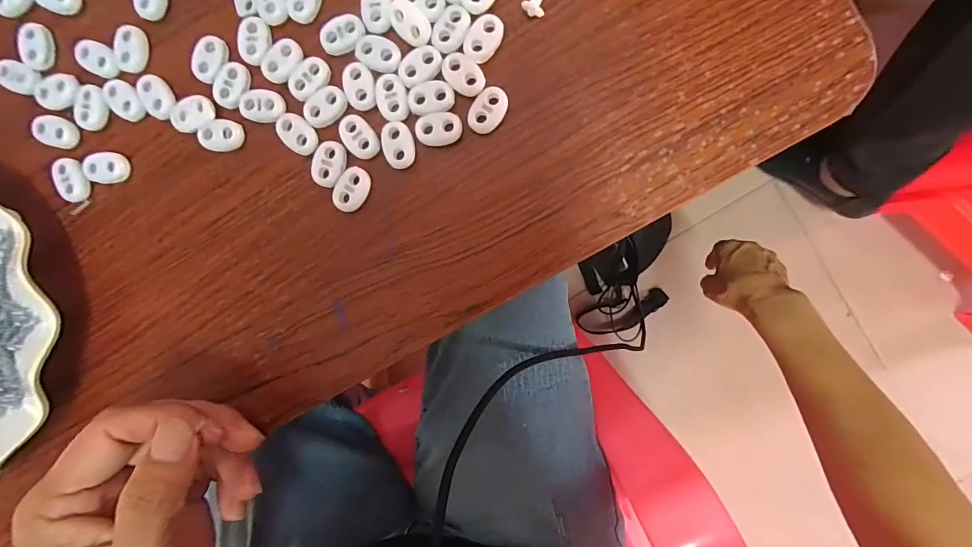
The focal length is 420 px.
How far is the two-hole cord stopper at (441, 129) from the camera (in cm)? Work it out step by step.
Endpoints: (414, 129), (462, 129)
Actual span: about 2.3 cm
Span in pixels = 462 - 414 = 48 px
Depth = focal length * actual span / span in pixels = 420 * 2.3 / 48 = 20.1 cm
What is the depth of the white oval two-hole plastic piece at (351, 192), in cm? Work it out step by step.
Endpoints: (364, 169), (340, 210)
Actual span: about 2.4 cm
Span in pixels = sqrt((364 - 340)^2 + (210 - 169)^2) = 48 px
Depth = focal length * actual span / span in pixels = 420 * 2.4 / 48 = 21.0 cm
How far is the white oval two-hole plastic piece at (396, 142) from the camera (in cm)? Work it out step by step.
Endpoints: (398, 121), (398, 169)
Actual span: about 2.4 cm
Span in pixels = 169 - 121 = 48 px
Depth = focal length * actual span / span in pixels = 420 * 2.4 / 48 = 21.0 cm
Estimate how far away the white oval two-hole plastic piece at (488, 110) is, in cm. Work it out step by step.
Endpoints: (501, 88), (474, 132)
Actual span: about 2.5 cm
Span in pixels = sqrt((501 - 474)^2 + (132 - 88)^2) = 52 px
Depth = focal length * actual span / span in pixels = 420 * 2.5 / 52 = 20.2 cm
